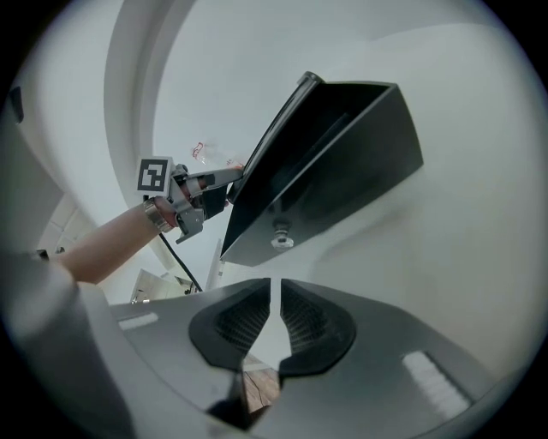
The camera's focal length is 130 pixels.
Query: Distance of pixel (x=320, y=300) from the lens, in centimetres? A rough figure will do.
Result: 7 cm
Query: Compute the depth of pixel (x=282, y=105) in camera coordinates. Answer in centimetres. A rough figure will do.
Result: 37 cm
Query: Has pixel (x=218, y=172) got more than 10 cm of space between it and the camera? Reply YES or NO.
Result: YES
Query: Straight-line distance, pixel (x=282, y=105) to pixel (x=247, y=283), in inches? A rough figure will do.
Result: 21 in
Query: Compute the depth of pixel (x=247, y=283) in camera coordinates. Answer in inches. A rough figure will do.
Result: 4 in
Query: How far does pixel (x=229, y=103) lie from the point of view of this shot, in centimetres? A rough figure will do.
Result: 36 cm
